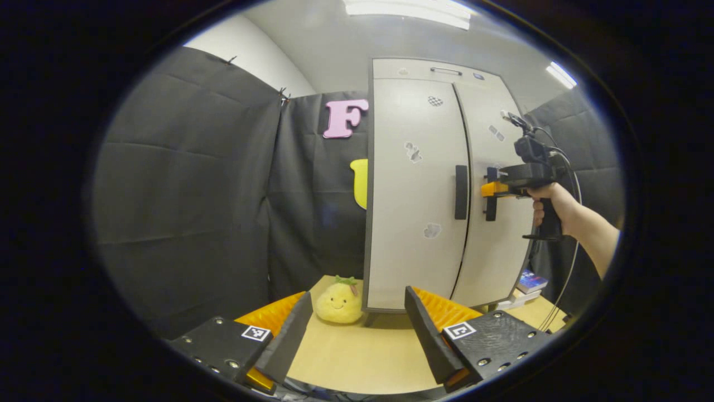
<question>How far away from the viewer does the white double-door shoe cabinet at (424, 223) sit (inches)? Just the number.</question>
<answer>16.8</answer>
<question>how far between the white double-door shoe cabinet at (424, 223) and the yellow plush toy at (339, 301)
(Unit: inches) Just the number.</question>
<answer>16.1</answer>
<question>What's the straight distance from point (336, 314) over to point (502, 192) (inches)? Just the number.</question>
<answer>25.6</answer>
